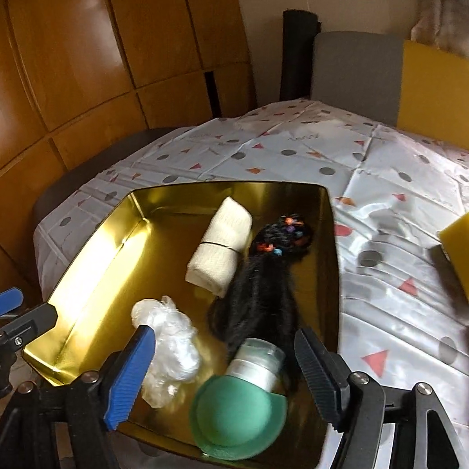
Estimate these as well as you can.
For someone facing the lens head-on, which arm, left or right, would have to reach across their body to touch the gold tray @ <132, 265>?
Left

Scanning sideways across the image, starting from which edge, right or left, would the gold tray @ <132, 265> turn up sooner?
Left

